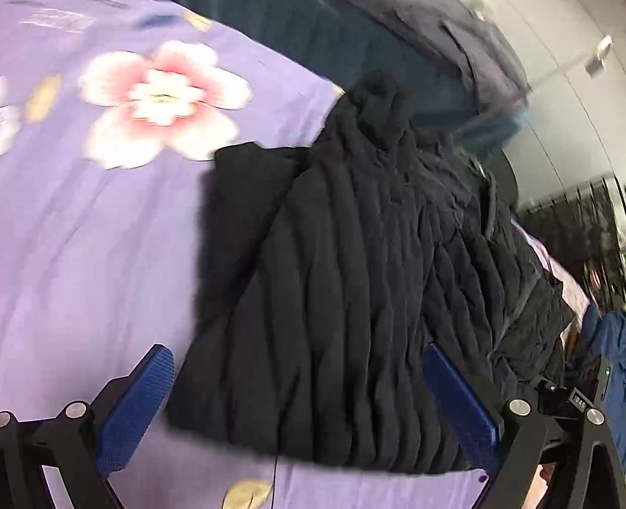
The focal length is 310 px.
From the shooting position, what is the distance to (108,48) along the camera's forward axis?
0.168 metres

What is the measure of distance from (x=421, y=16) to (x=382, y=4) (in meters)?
0.104

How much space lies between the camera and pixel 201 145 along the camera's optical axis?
0.698 ft

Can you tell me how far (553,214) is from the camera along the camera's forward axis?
1.073 meters

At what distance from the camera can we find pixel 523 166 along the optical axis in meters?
1.254

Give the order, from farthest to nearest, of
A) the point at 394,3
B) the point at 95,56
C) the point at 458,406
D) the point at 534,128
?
the point at 534,128
the point at 394,3
the point at 95,56
the point at 458,406

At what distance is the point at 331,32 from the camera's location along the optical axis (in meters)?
0.693

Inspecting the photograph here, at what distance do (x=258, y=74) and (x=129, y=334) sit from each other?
0.816ft

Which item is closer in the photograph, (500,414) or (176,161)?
(500,414)

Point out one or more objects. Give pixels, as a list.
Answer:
- floral purple bedsheet (47, 228)

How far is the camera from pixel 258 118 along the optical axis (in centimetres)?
24.6

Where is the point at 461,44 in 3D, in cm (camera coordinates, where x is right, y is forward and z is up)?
(33.8, 52.0, 46.5)

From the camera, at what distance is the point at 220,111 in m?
0.229

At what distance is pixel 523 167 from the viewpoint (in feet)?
4.125

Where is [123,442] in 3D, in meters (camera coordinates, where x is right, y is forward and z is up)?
(-0.052, 0.062, -0.052)

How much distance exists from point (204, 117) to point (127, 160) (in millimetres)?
74

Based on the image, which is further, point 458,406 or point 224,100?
point 224,100

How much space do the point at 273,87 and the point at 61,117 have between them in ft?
0.626
